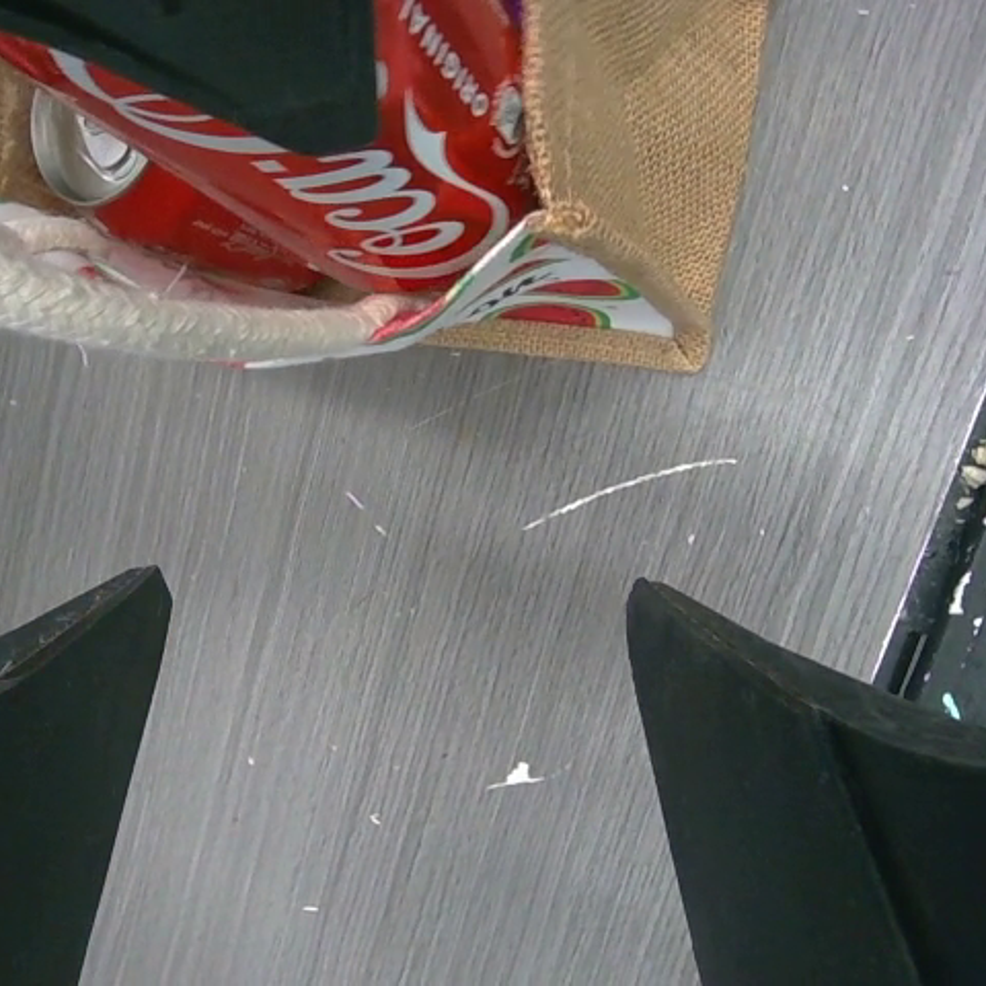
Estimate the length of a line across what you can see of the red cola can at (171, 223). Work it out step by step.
Real span ≈ 9.1 cm
Edges: (31, 131), (266, 286)
Apparent span = sqrt((266 - 31)^2 + (286 - 131)^2) = 282 px
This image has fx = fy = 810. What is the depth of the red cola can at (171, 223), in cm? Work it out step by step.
Depth = focal length * real span / apparent span = 810 * 9.1 / 282 = 26.1 cm
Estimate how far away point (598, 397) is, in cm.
29.5
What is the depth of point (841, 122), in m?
0.259
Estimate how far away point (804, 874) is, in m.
0.085
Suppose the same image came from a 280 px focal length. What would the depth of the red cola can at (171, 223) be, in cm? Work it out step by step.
Depth = focal length * real span / apparent span = 280 * 9.1 / 282 = 9.0 cm
